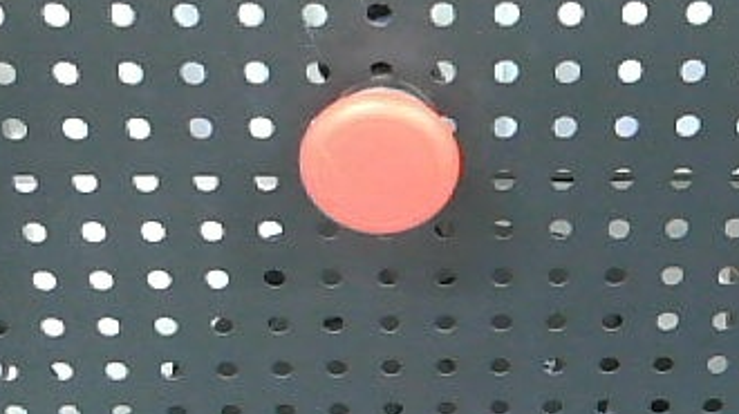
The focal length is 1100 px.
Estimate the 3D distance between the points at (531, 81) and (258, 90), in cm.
7.0
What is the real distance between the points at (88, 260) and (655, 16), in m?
0.166
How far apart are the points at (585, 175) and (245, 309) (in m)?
0.103
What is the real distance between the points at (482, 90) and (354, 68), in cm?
3.3
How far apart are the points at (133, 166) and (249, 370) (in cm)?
7.2
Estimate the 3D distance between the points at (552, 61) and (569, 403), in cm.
11.1
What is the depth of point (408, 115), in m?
0.260
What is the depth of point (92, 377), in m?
0.322
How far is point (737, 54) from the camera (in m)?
0.276
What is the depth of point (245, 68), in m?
0.277
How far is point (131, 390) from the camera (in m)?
0.323
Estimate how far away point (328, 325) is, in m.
0.314
